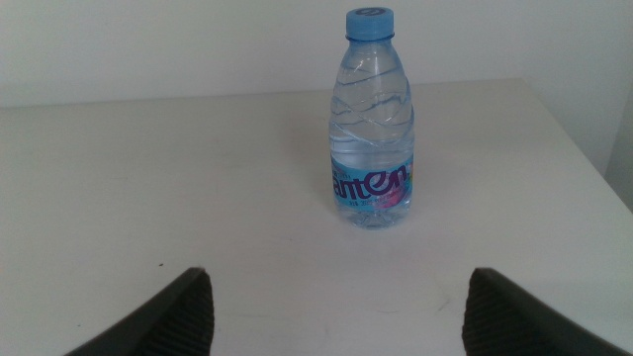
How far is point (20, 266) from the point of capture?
36.7cm

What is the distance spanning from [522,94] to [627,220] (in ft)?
0.822

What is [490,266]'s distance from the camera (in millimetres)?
324

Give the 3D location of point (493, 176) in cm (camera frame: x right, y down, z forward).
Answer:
(16.5, -0.1, 41.8)

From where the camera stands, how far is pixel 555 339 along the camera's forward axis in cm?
8.0

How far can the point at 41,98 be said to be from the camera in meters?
0.668

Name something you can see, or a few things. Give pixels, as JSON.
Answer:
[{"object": "water bottle", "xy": [370, 129]}]

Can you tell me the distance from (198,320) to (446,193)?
33.2 cm

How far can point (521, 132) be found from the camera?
0.483 meters

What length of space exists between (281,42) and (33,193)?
340 mm

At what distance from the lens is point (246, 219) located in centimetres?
39.6

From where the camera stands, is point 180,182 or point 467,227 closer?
point 467,227

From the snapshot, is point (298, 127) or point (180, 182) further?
point (298, 127)

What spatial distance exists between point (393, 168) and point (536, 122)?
25.5 centimetres

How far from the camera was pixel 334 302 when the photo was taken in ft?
1.013

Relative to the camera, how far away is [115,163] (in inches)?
19.63

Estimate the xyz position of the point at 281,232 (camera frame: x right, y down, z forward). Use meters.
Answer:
(-0.029, 0.046, 0.376)

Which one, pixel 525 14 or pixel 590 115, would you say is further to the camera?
pixel 590 115
